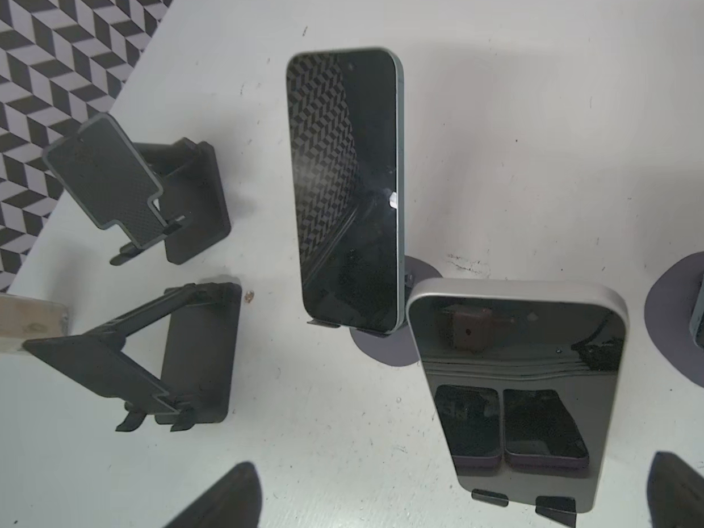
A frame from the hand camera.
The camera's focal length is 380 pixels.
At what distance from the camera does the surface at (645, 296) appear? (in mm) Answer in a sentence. Its depth is about 225 millimeters.
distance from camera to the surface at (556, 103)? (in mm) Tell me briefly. Around 295 millimeters.
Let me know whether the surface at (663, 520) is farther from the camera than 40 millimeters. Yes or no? Yes.
